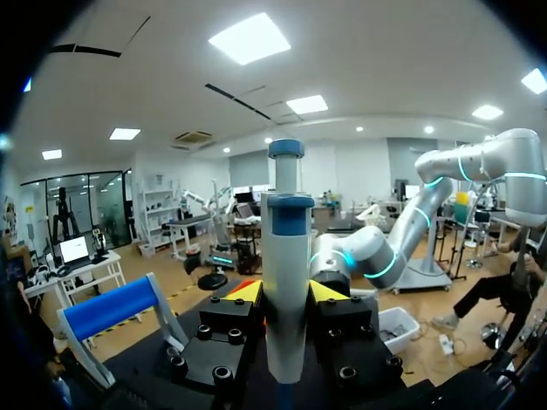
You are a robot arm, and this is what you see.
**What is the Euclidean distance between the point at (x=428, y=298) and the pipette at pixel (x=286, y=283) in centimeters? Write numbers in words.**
Two hundred twenty-two centimetres.

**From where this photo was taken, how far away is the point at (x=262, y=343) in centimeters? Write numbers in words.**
Forty-four centimetres.

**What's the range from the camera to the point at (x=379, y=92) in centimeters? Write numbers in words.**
Two hundred thirteen centimetres.

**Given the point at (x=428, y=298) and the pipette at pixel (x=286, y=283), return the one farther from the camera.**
The point at (x=428, y=298).

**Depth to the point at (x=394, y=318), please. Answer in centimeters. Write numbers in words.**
One hundred one centimetres.

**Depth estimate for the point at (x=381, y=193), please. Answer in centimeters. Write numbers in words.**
Four hundred fifty-five centimetres.

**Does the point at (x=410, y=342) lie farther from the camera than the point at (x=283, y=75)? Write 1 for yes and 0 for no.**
0

